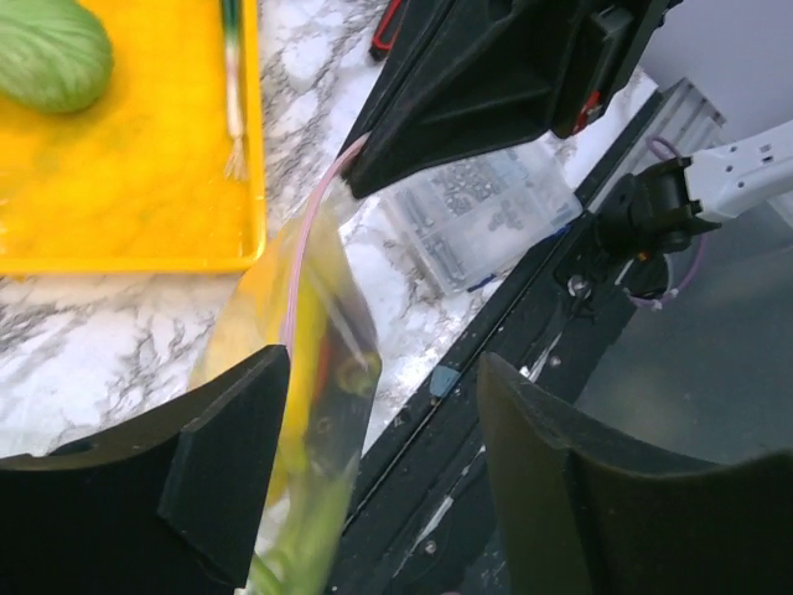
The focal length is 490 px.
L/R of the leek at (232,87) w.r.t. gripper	Left.
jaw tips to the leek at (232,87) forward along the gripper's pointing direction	15.4 inches.
